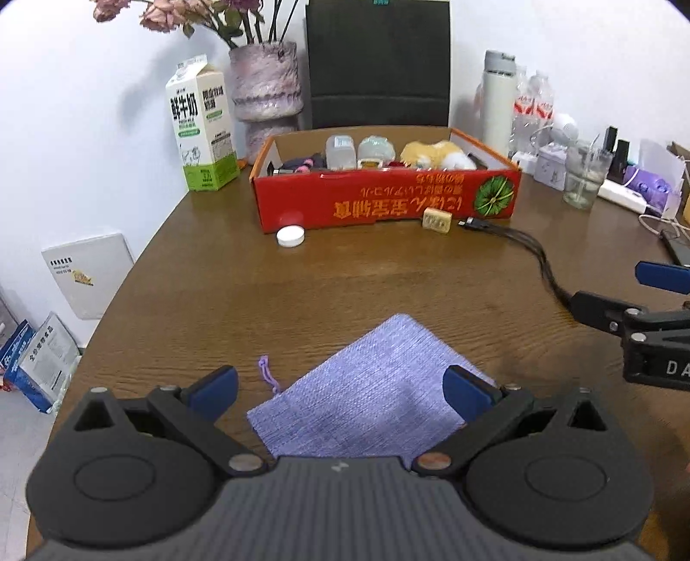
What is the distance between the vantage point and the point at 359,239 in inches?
13.67

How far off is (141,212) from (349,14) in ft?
2.24

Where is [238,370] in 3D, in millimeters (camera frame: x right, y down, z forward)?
(-75, 60, 221)

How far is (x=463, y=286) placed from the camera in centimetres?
28.1

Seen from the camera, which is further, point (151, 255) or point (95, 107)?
point (95, 107)

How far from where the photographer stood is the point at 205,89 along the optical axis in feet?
1.28

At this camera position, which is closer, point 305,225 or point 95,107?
point 305,225

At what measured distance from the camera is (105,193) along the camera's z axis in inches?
26.31

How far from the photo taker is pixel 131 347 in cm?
23.9

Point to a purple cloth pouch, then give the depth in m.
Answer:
(367, 396), 0.195 m

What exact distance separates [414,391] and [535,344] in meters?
0.11

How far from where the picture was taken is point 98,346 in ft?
0.78

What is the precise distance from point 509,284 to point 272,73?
18.99 inches

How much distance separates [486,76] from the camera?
0.45 meters

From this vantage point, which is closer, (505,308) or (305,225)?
(505,308)

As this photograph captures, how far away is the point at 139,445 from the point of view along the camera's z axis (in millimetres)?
56

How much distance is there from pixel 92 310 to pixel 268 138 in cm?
96.6

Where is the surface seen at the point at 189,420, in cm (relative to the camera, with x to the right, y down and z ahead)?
(-4.0, 3.5, 7.3)
